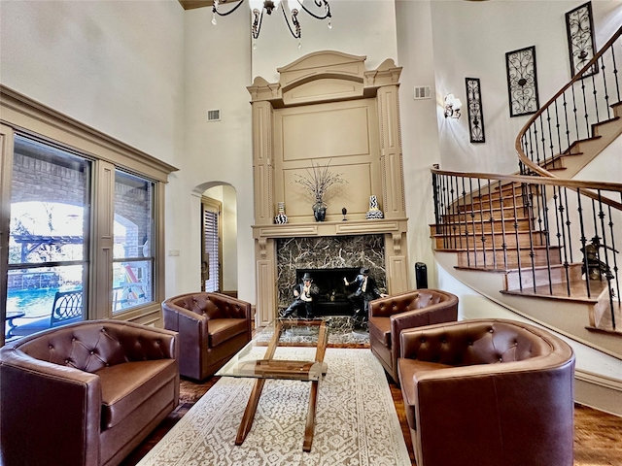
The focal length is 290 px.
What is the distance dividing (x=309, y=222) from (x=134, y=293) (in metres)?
2.87

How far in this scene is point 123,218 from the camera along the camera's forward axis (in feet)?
13.7

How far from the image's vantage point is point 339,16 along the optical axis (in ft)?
16.9

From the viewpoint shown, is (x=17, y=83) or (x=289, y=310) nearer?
(x=17, y=83)

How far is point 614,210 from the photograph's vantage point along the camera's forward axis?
3.64 m

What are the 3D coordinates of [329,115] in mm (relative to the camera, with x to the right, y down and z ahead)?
(330, -2058, 5074)

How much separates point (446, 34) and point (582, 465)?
6123 millimetres

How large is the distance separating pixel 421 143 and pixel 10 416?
5378mm

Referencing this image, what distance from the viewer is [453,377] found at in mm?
1417

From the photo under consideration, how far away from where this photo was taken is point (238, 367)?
211 cm

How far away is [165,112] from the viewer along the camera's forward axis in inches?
198

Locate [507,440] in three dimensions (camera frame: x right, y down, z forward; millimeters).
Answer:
(919, 969, 1359)

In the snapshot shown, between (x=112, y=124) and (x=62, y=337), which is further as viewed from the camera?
(x=112, y=124)

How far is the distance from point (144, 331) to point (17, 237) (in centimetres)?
170

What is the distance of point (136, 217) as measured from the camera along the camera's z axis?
445 centimetres

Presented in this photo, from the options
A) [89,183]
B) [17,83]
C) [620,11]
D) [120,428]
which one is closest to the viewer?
[120,428]

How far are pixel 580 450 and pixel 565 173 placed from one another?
364 cm

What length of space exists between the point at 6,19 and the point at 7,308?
2.62 metres

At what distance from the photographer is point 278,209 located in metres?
5.06

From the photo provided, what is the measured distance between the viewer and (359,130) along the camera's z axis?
499cm

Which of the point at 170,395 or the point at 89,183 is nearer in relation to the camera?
the point at 170,395

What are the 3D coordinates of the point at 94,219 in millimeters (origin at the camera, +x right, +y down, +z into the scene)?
(-2659, -161, 3580)

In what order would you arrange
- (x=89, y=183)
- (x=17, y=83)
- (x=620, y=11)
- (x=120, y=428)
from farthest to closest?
1. (x=620, y=11)
2. (x=89, y=183)
3. (x=17, y=83)
4. (x=120, y=428)
